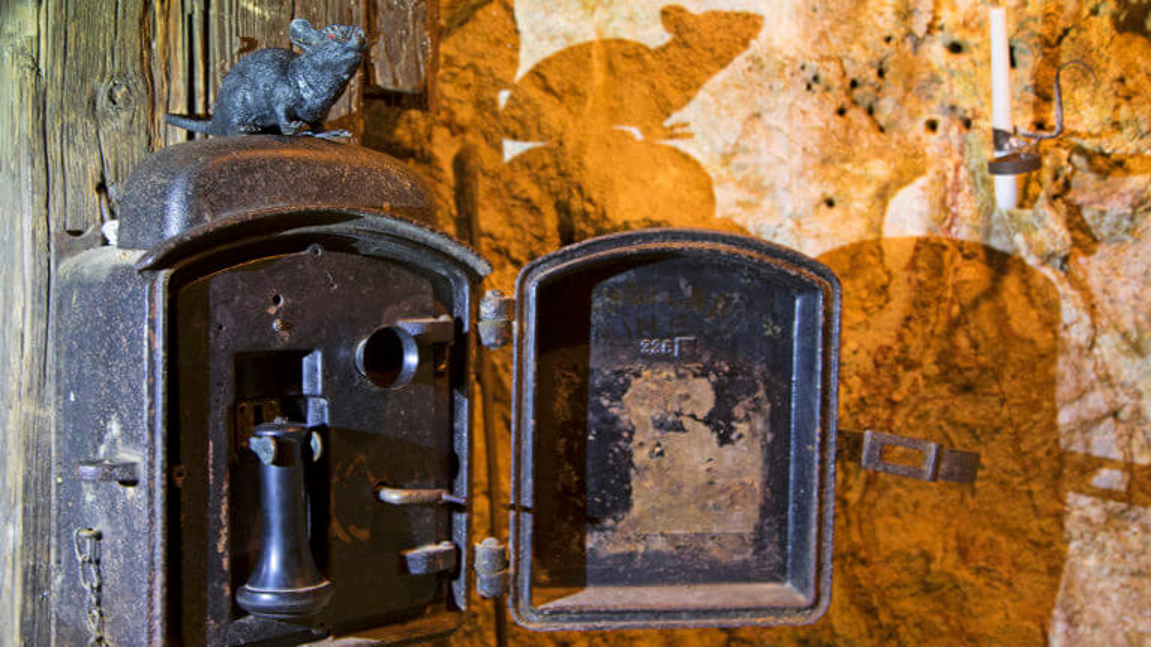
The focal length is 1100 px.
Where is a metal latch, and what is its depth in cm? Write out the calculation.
Location: (923, 471)
Opposite edges: (840, 444), (977, 471)
Size in the image = sqrt((977 - 840)^2 + (471 - 444)^2) = 140 px
Physical size ≈ 13.1 cm
Distance from the camera = focal length * physical size / size in the image = 1100 * 13.1 / 140 = 102.9 cm
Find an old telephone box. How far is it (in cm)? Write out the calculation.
Location: (367, 414)
Opposite edges: (60, 391), (974, 459)
Size in the image = sqrt((974 - 60)^2 + (459 - 391)^2) = 917 px
Physical size ≈ 77.0 cm
Distance from the camera = focal length * physical size / size in the image = 1100 * 77.0 / 917 = 92.4 cm
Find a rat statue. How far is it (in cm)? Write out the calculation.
Location: (285, 84)
Opposite edges: (182, 128), (366, 42)
Size in the image = sqrt((366 - 182)^2 + (128 - 42)^2) = 203 px
Physical size ≈ 17.0 cm
Distance from the camera = focal length * physical size / size in the image = 1100 * 17.0 / 203 = 92.1 cm
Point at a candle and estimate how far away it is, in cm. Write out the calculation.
Location: (1001, 101)
Opposite edges: (997, 8), (1006, 208)
Size in the image = sqrt((1006 - 997)^2 + (208 - 8)^2) = 200 px
Physical size ≈ 20.7 cm
Distance from the camera = focal length * physical size / size in the image = 1100 * 20.7 / 200 = 113.8 cm
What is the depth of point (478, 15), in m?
1.17
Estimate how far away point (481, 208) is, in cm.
117.4
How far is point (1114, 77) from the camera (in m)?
1.19
